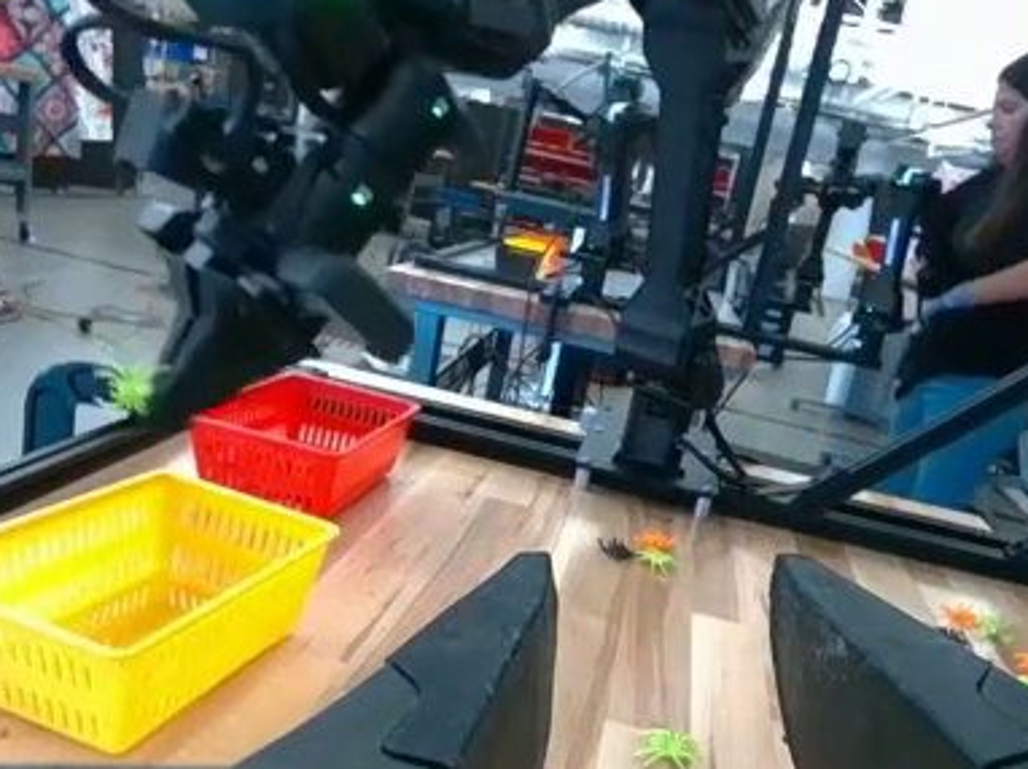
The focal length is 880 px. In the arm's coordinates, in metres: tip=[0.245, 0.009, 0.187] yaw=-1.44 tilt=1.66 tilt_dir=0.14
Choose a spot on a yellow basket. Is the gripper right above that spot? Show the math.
Yellow basket: at (98, 606)
Spot straight below the gripper: below the image
Gap right in the image ~ -0.221 m
Gap up in the image ~ 0.291 m
Image right, in the arm's axes = (cos(yaw), sin(yaw)) = (cos(-1.44), sin(-1.44)) = (0.130, -0.991)
Image up, in the arm's axes = (-sin(yaw), cos(yaw)) = (0.991, 0.130)
Move = gap right * image right + gap up * image up = -0.221 * (0.130, -0.991) + 0.291 * (0.991, 0.130) = (0.260, 0.257) m
Goal = tip + move = (0.245, 0.009) + (0.260, 0.257) = (0.505, 0.266) m
Distance to move = sqrt(0.260**2 + 0.257**2) = 0.366 m
Lined up (within 0.02 m)? 0.366 >= 0.02, so no
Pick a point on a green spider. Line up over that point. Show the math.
Green spider: at (674, 748)
Spot straight below the gripper: below the image
Gap right in the image ~ 0.070 m
Gap up in the image ~ 0.272 m
Image right, in the arm's axes = (cos(yaw), sin(yaw)) = (cos(-1.44), sin(-1.44)) = (0.130, -0.991)
Image up, in the arm's axes = (-sin(yaw), cos(yaw)) = (0.991, 0.130)
Move = gap right * image right + gap up * image up = 0.070 * (0.130, -0.991) + 0.272 * (0.991, 0.130) = (0.279, -0.034) m
Goal = tip + move = (0.245, 0.009) + (0.279, -0.034) = (0.524, -0.025) m
Distance to move = sqrt(0.279**2 + (-0.034)**2) = 0.281 m
Already lined up (within 0.02 m)? 0.281 >= 0.02, so no
